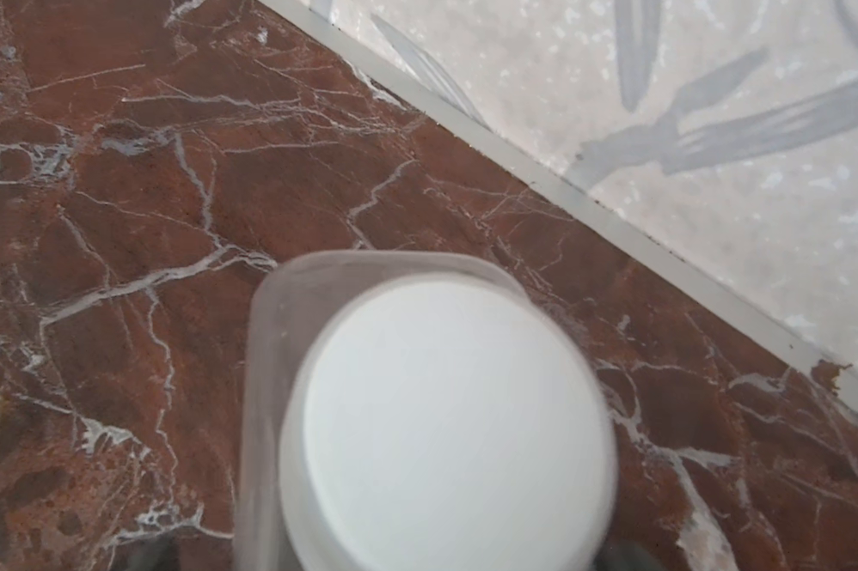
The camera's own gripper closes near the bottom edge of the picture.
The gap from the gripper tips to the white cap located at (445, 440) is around 4 cm.
